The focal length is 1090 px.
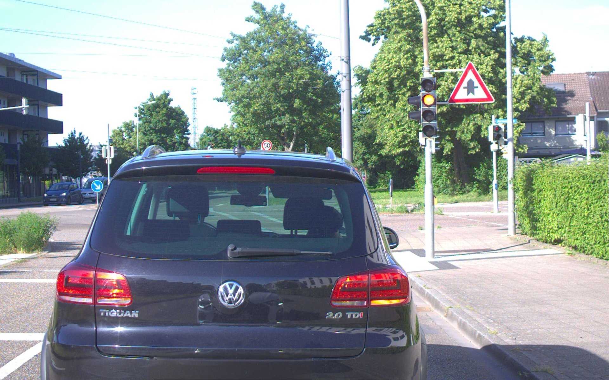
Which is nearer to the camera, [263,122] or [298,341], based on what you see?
[298,341]

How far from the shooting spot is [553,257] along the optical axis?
18681 millimetres

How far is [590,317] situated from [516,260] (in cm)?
762

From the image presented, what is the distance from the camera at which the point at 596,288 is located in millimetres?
13511

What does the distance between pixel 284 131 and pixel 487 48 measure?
72.5 ft

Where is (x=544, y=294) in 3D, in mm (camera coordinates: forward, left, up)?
(13042, -2909, -1295)

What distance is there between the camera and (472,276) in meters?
15.6

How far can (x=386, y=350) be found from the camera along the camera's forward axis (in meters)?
4.78

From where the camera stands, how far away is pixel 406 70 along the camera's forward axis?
1922 inches

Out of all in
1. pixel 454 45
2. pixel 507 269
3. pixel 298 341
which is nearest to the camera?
pixel 298 341

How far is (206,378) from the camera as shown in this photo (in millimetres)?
4685

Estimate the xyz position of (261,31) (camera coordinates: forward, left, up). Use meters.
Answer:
(69.14, 2.58, 9.76)

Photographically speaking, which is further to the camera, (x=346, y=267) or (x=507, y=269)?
(x=507, y=269)

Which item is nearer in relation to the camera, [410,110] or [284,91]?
[410,110]

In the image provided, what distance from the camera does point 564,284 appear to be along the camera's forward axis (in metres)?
14.1

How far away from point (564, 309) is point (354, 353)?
7.49m

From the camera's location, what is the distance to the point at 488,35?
167 feet

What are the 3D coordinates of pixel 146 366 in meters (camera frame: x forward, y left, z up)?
(4.75, 0.68, -0.78)

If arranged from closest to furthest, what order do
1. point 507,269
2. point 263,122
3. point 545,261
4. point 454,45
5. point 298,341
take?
point 298,341, point 507,269, point 545,261, point 454,45, point 263,122

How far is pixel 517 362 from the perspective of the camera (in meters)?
8.71

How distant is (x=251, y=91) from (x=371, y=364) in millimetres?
62929

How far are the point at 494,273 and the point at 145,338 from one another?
1195 centimetres

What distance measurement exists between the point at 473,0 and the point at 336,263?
46.7 metres
